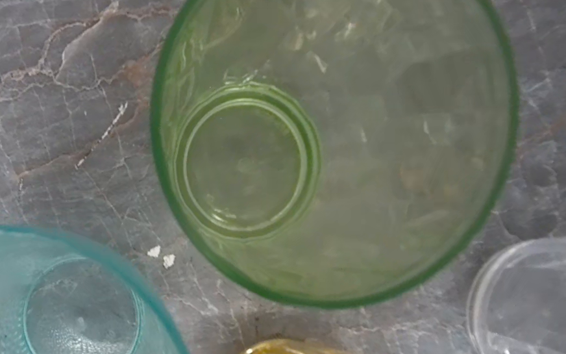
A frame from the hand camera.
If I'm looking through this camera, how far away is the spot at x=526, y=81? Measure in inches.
About 9.4 inches.
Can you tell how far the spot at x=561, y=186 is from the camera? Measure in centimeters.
Approximately 24.0 centimeters.
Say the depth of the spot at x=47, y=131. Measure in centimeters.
The camera is 17.4 centimeters from the spot at x=47, y=131.
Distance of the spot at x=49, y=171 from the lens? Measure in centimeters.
About 17.3 centimeters from the camera.
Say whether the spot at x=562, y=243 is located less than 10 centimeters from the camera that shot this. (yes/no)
no
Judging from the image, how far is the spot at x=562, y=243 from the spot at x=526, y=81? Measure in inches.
Looks like 2.6 inches.
